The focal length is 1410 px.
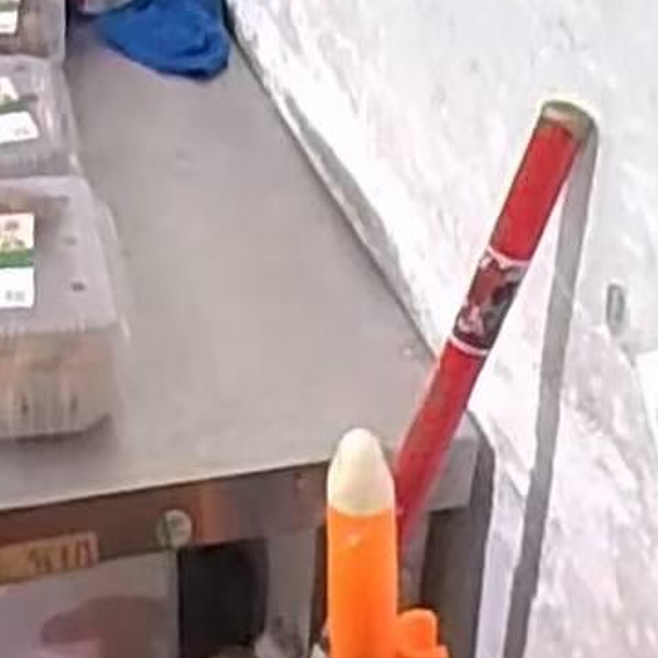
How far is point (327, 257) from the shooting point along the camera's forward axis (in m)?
0.905

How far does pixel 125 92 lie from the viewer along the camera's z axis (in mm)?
1094

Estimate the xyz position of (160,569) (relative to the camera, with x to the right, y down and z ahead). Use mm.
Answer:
(-132, 187, 1106)

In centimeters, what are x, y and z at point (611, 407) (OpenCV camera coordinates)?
(12.2, 3.4, 63.1)

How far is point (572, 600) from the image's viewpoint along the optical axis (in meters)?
0.692

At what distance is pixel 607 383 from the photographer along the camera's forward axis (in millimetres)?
627

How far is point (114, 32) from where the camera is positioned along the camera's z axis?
1.140m

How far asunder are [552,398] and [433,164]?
15.7cm

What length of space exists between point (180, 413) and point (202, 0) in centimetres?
50.0

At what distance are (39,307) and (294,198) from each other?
0.305 meters

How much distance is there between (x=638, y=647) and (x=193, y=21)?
0.665 m

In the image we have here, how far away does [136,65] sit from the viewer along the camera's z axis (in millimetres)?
1109

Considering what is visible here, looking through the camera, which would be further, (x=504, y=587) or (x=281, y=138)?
(x=281, y=138)

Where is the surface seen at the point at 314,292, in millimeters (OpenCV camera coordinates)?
(-9, -23, 869)

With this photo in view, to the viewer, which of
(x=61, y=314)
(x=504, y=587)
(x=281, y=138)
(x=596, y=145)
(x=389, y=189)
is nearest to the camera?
(x=596, y=145)

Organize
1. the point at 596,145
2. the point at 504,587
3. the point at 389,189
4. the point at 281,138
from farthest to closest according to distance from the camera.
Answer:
the point at 281,138 → the point at 389,189 → the point at 504,587 → the point at 596,145

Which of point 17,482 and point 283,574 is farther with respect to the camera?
point 283,574

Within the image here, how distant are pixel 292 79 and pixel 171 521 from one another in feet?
1.347

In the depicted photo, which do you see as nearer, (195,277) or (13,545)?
(13,545)

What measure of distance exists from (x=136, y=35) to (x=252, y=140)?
0.172 metres

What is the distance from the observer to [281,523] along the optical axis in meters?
0.753

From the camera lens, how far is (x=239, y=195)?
98.6 cm

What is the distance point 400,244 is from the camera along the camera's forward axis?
0.856 m
